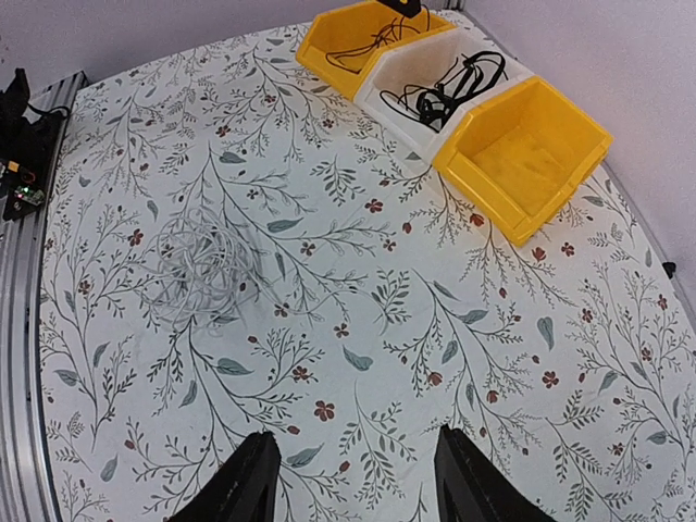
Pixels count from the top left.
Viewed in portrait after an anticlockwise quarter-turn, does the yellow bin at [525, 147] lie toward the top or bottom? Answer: top
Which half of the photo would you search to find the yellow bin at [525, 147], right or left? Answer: right
